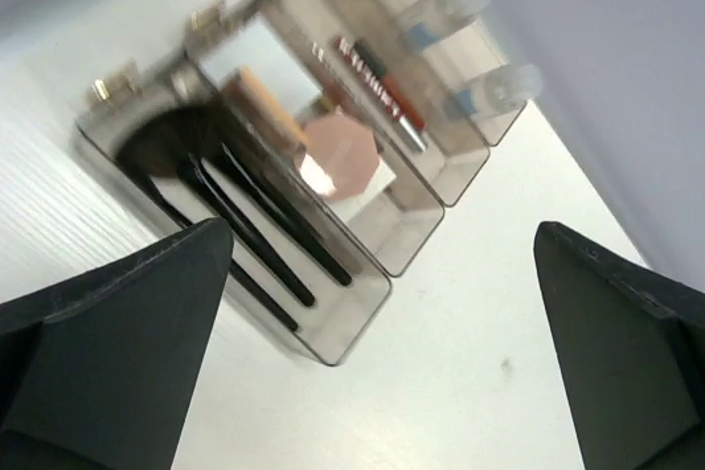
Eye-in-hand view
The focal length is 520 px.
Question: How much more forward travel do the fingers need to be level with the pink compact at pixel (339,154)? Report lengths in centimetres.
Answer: 17.2

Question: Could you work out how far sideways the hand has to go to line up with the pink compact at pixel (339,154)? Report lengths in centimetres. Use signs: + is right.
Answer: -4.2

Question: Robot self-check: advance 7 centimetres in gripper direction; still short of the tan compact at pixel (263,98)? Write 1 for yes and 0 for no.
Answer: 1

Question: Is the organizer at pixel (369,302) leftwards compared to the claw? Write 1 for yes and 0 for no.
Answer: 1

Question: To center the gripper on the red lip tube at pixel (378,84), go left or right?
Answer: left

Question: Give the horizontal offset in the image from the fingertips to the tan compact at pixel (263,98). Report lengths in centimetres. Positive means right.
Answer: -8.6

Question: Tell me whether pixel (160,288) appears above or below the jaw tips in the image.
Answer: below

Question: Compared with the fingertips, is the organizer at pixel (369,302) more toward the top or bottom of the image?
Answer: bottom

